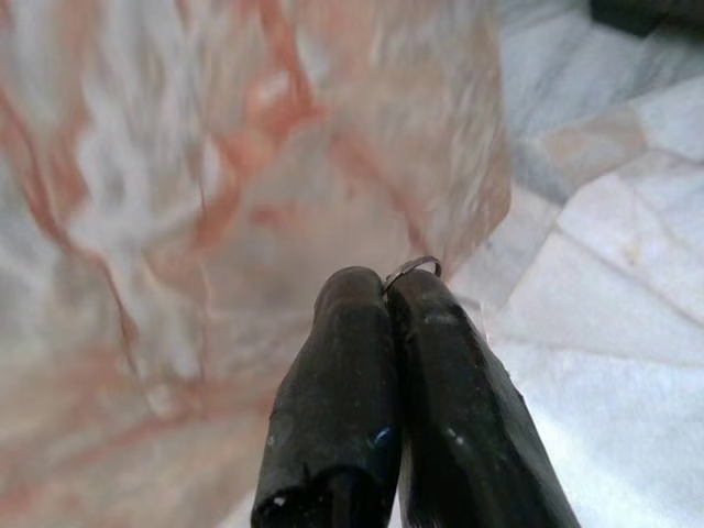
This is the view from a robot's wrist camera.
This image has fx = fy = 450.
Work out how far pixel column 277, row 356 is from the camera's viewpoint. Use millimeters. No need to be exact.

430 millimetres

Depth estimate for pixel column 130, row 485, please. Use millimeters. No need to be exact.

391 millimetres

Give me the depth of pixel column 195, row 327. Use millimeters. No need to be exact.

331 millimetres

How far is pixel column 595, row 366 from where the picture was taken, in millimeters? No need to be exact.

702 millimetres

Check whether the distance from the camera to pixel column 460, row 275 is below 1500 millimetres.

Yes

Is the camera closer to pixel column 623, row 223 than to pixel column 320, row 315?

No

